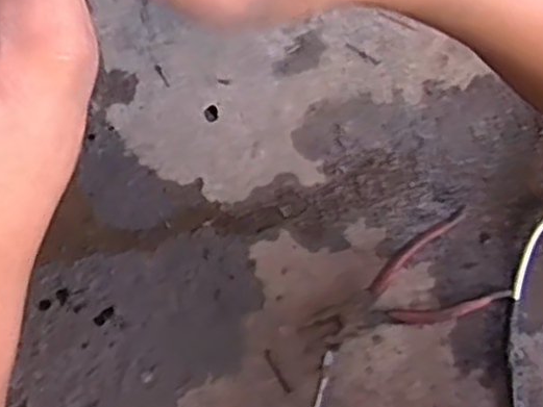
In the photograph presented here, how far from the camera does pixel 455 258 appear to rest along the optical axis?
72.5cm

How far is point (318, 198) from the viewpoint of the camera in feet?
2.469

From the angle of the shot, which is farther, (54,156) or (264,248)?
(264,248)

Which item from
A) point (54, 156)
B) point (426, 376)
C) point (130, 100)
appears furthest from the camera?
point (130, 100)

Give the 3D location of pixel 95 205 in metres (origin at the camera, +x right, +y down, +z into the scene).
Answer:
(-0.171, 0.002, 0.746)

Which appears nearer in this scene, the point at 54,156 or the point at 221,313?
the point at 54,156

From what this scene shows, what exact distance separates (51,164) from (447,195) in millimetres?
607

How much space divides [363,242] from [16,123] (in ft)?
1.975

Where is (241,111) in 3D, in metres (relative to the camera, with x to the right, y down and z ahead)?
(-0.031, -0.093, 0.772)

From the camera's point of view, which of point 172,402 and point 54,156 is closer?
point 54,156

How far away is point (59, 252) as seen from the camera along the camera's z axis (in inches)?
28.89

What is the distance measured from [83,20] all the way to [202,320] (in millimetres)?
586

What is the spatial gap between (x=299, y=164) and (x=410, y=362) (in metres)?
0.223

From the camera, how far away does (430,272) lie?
72.6 centimetres

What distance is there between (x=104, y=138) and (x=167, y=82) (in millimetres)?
85

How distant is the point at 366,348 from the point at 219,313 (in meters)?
0.147

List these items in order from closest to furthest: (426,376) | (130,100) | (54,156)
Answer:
(54,156)
(426,376)
(130,100)

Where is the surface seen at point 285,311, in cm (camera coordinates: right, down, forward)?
(1.3, 10.6, 73.9)

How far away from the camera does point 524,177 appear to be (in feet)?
2.431

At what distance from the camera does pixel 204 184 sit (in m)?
0.758

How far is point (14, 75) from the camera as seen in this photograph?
0.533 ft

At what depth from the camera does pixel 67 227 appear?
0.737 metres

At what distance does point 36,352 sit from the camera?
718 millimetres
